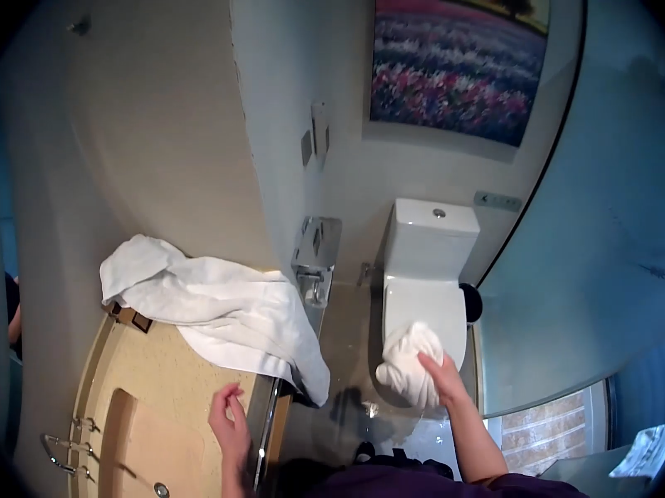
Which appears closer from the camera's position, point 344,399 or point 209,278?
point 209,278

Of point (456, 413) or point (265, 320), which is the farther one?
point (265, 320)

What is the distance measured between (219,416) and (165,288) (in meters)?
0.428

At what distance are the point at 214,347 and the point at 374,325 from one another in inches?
40.90

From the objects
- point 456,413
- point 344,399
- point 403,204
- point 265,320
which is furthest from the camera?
point 344,399

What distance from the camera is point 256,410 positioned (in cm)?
53.1

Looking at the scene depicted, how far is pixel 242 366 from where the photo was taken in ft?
1.735

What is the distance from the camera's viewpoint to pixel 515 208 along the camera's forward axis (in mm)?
967

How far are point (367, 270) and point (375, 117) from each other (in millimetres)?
902

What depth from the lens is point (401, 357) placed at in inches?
16.62

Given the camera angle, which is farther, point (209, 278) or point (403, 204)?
point (403, 204)

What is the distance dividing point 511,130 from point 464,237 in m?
0.487

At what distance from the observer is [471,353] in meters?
1.250

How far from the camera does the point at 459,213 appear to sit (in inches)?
37.60

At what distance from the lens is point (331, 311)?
1.426 m

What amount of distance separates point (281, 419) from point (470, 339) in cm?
115.6

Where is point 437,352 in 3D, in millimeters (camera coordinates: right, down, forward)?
(191, 190, 411)

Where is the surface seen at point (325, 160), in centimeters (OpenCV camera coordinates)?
(-2.9, -34.4, 95.2)

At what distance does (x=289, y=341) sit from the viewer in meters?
0.611

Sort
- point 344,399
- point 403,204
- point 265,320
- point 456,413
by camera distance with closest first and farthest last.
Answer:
point 456,413 → point 265,320 → point 403,204 → point 344,399

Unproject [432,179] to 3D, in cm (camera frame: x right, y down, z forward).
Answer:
(40.6, -28.5, 95.8)

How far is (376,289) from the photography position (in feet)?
5.014

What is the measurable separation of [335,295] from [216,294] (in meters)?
0.915
